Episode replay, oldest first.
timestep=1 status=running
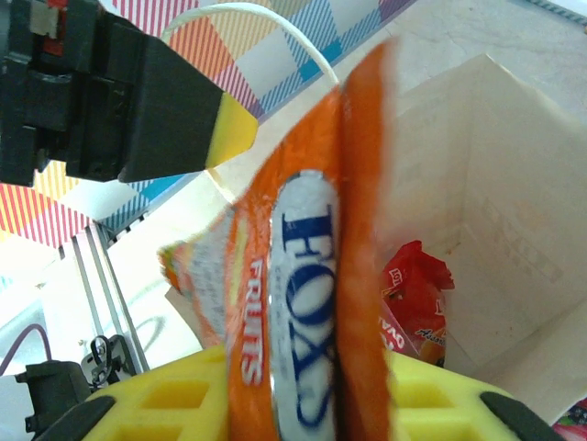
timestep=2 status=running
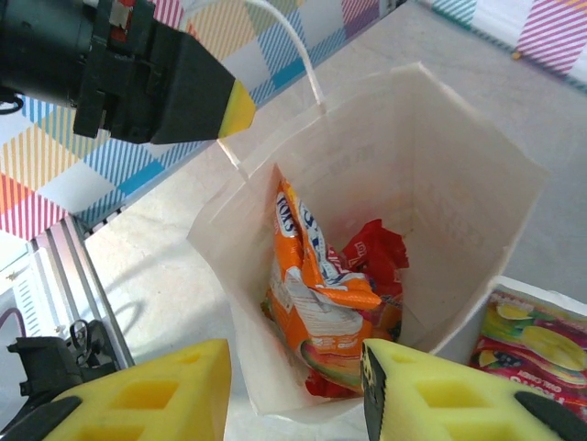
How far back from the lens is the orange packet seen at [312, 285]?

Its depth is about 22.1 cm.

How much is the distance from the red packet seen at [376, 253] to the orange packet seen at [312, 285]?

Roughly 14.2 cm in a straight line.

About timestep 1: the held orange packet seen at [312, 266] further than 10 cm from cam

no

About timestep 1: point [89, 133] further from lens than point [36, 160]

yes

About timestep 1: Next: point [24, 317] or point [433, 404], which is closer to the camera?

Going with point [433, 404].

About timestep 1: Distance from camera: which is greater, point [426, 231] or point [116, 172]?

Point [426, 231] is the more distant one.

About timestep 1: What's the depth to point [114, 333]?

Maybe 51.1 cm.

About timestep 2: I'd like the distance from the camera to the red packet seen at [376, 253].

34.5 cm.

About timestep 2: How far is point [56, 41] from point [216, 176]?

roughly 42.4 cm

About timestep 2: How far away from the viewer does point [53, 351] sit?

I'd estimate 38.1 cm.

